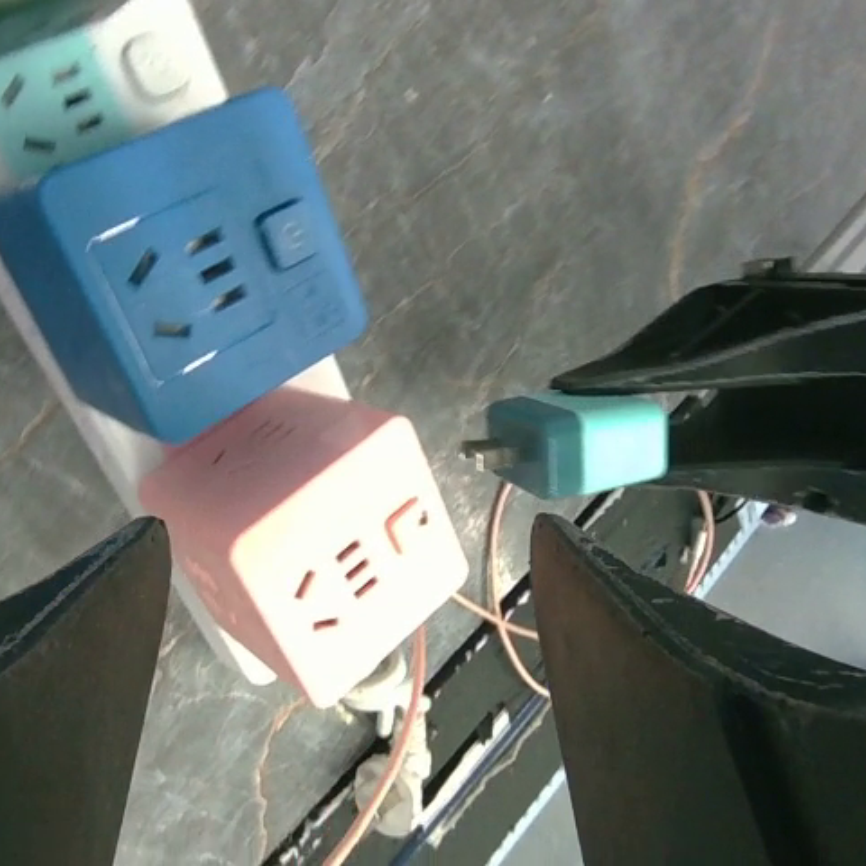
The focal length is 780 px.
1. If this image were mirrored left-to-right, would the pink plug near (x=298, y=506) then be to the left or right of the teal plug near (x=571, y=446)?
Right
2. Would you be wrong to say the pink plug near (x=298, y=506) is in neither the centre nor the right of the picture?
No
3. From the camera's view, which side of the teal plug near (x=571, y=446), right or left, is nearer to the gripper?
Left
